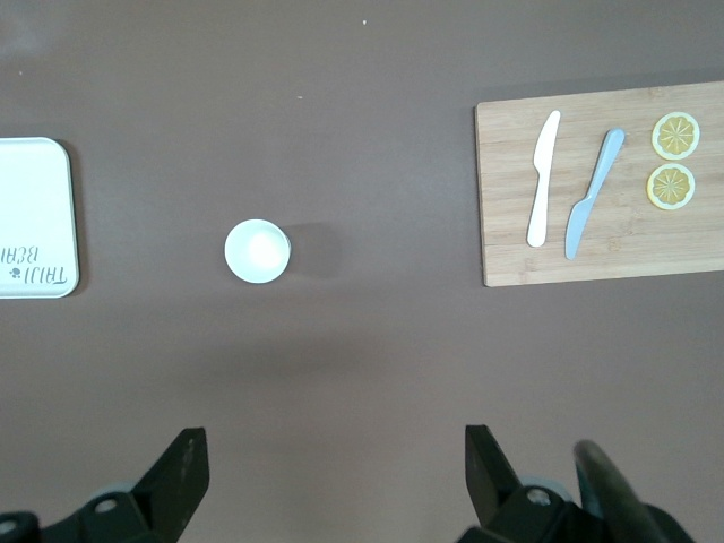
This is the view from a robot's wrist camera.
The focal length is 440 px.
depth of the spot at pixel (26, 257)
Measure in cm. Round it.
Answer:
approx. 61 cm
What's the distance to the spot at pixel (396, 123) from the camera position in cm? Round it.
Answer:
approx. 58 cm
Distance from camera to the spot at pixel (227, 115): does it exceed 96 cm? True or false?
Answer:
false
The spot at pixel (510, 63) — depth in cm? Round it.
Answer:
approx. 56 cm
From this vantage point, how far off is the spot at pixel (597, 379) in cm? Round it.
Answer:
approx. 60 cm
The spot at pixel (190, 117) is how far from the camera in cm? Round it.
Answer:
approx. 59 cm
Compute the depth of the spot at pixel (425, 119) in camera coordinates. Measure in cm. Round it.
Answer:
approx. 58 cm
